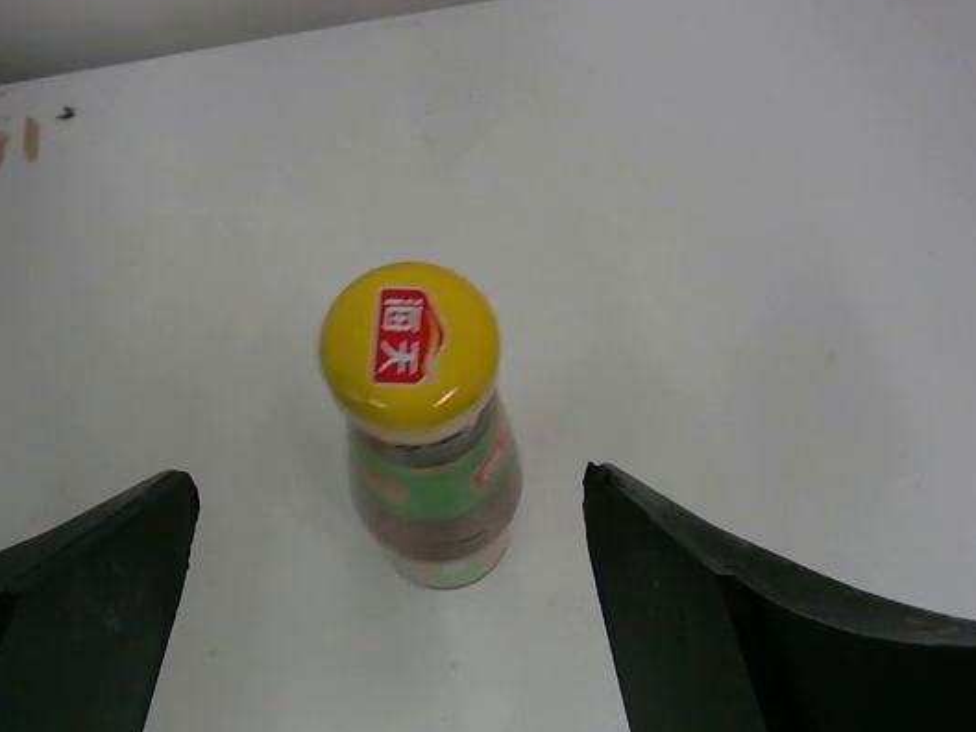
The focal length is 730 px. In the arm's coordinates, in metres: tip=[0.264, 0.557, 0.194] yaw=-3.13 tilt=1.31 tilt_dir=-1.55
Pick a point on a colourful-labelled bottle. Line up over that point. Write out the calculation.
Colourful-labelled bottle: pixel (407, 333)
Going straight down, the gripper lands at: (388, 484)
Error right in the picture ≈ 0.006 m
Error up in the picture ≈ 0.017 m
Picture right, in the arm's axes = (cos(yaw), sin(yaw)) = (cos(-3.13), sin(-3.13)) = (-1.000, -0.012)
Picture up, in the arm's axes = (-sin(yaw), cos(yaw)) = (0.012, -1.000)
Move = error right × picture right + error up × picture up = 0.006 × (-1.000, -0.012) + 0.017 × (0.012, -1.000) = (-0.006, -0.017) m
Target = tip + move = (0.264, 0.557) + (-0.006, -0.017) = (0.258, 0.540) m
Distance to move = √((-0.006)² + (-0.017)²) = 0.018 m
Lined up before moving (within 0.02 m)? 0.018 < 0.02, so yes
